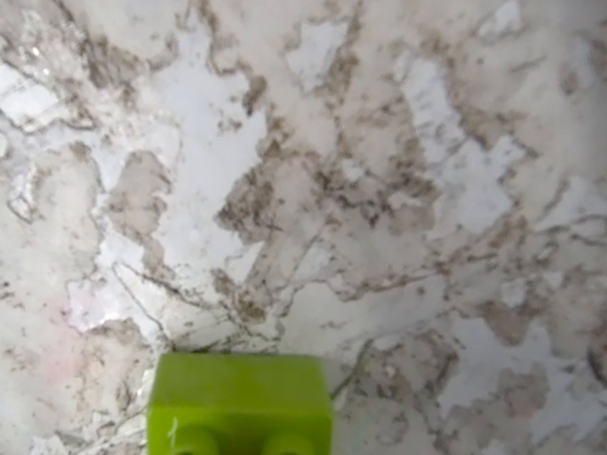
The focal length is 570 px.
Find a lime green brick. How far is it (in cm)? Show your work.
Position in the image: (242, 413)
Opposite edges: (147, 422), (332, 426)
Size in pixels = √((332 − 147)² + (426 − 422)²) = 185 px
True size ≈ 3.1 cm
Distance = focal length × true size / size in pixels = 570 × 3.1 / 185 = 9.6 cm
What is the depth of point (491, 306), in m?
0.105
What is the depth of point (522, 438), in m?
0.113
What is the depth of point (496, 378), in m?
0.110
